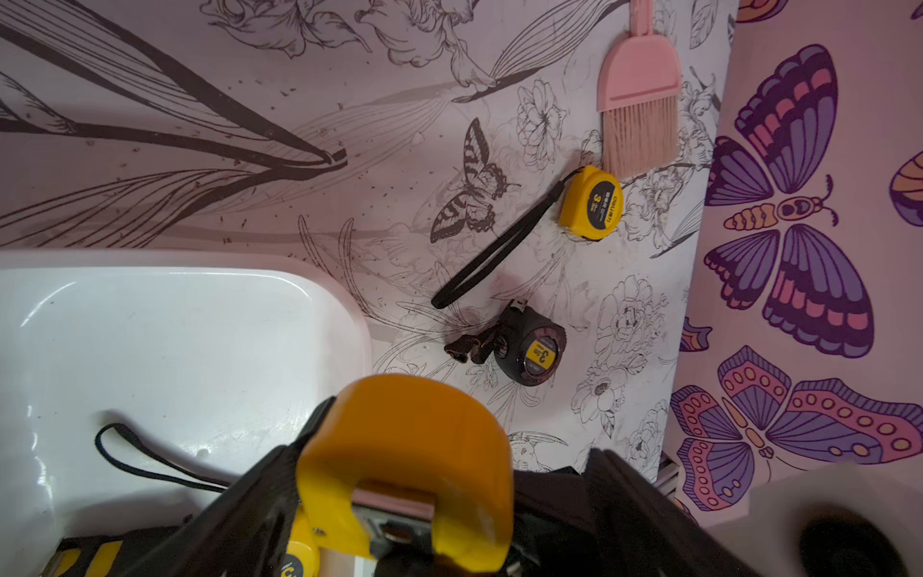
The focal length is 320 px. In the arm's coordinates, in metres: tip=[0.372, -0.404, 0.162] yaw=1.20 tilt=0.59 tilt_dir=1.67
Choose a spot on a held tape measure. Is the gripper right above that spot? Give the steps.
Held tape measure: at (404, 450)
Where the gripper would land: (337, 321)
Error right in the image: about -0.018 m (as if seen from straight overhead; perspective puts the point's pixel right of the landing spot)
Error up in the image: about 0.020 m (as if seen from straight overhead; perspective puts the point's pixel below the landing spot)
Image right, in the arm's axes = (cos(yaw), sin(yaw)) = (cos(1.20), sin(1.20)) = (0.362, 0.932)
Image up, in the arm's axes = (-sin(yaw), cos(yaw)) = (-0.932, 0.362)
Move = error right * image right + error up * image up = -0.018 * (0.362, 0.932) + 0.020 * (-0.932, 0.362) = (-0.025, -0.010) m
Goal = tip + move = (0.372, -0.404) + (-0.025, -0.010) = (0.347, -0.414) m
Distance to move = sqrt((-0.025)^2 + (-0.010)^2) = 0.027 m
Lined up (within 0.02 m)? 0.027 >= 0.02, so no
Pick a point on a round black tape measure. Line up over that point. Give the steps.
Round black tape measure: at (532, 348)
Where the gripper would land: (337, 321)
Error right in the image: about 0.141 m
Error up in the image: about -0.034 m
Image right, in the arm's axes = (cos(yaw), sin(yaw)) = (cos(1.20), sin(1.20)) = (0.362, 0.932)
Image up, in the arm's axes = (-sin(yaw), cos(yaw)) = (-0.932, 0.362)
Move = error right * image right + error up * image up = 0.141 * (0.362, 0.932) + (-0.034) * (-0.932, 0.362) = (0.083, 0.119) m
Goal = tip + move = (0.372, -0.404) + (0.083, 0.119) = (0.455, -0.285) m
Distance to move = sqrt(0.083^2 + 0.119^2) = 0.145 m
Lined up before moving (within 0.02 m)? 0.145 >= 0.02, so no
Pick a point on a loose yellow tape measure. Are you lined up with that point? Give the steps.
Loose yellow tape measure: at (592, 201)
Where the gripper would land: (337, 321)
Error right in the image: about 0.209 m
Error up in the image: about 0.074 m
Image right, in the arm's axes = (cos(yaw), sin(yaw)) = (cos(1.20), sin(1.20)) = (0.362, 0.932)
Image up, in the arm's axes = (-sin(yaw), cos(yaw)) = (-0.932, 0.362)
Move = error right * image right + error up * image up = 0.209 * (0.362, 0.932) + 0.074 * (-0.932, 0.362) = (0.007, 0.222) m
Goal = tip + move = (0.372, -0.404) + (0.007, 0.222) = (0.379, -0.182) m
Distance to move = sqrt(0.007^2 + 0.222^2) = 0.222 m
Lined up (within 0.02 m)? 0.222 >= 0.02, so no
